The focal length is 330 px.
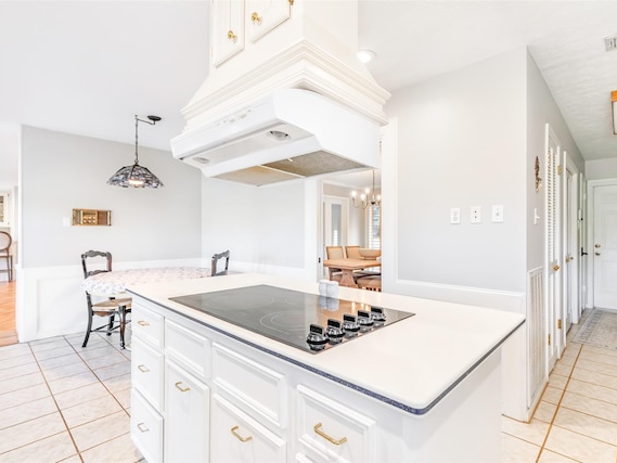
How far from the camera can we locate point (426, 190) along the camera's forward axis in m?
2.44

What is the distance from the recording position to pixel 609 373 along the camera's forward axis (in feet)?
8.85

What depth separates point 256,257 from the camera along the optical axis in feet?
13.9

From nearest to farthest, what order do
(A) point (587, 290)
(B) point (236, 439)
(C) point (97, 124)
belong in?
(B) point (236, 439), (C) point (97, 124), (A) point (587, 290)

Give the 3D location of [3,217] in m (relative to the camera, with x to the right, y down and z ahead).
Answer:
(-7.62, -0.35, 8.31)

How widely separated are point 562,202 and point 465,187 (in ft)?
5.25

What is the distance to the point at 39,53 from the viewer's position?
2191 mm

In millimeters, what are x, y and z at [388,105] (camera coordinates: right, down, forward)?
(652, -1020, 2633)

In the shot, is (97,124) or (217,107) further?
(97,124)

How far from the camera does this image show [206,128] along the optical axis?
4.27 feet

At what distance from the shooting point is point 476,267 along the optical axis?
2.20 m

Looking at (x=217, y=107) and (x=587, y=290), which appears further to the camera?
(x=587, y=290)

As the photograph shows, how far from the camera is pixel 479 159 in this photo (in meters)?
2.18

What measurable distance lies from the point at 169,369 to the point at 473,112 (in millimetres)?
2373

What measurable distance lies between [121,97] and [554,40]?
3.26 meters

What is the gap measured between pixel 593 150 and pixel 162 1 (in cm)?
537

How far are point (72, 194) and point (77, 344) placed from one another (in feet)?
5.62

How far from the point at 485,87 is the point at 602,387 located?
95.8 inches

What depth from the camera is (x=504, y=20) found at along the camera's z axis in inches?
69.6

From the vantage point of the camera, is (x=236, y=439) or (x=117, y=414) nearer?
(x=236, y=439)

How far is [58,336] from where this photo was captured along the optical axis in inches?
149

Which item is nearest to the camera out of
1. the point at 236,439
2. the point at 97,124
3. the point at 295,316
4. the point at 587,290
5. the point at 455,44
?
the point at 236,439

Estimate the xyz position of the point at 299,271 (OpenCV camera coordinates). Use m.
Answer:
(-0.10, 0.46, 3.71)
